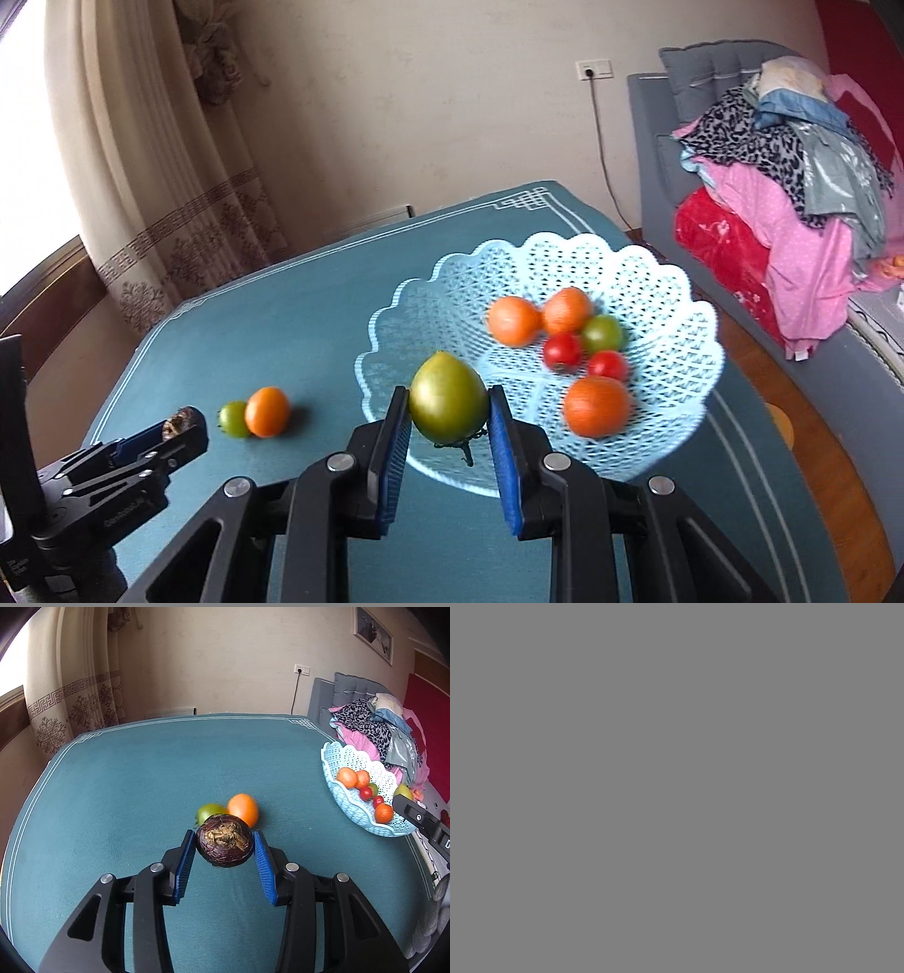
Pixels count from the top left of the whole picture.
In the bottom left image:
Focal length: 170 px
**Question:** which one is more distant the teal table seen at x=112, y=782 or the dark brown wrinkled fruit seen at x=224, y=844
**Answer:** the teal table

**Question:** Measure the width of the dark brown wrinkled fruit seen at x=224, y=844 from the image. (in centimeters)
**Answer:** 3.8 centimeters

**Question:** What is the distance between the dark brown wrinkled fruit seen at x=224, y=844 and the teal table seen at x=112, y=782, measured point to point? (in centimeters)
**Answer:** 23.4 centimeters

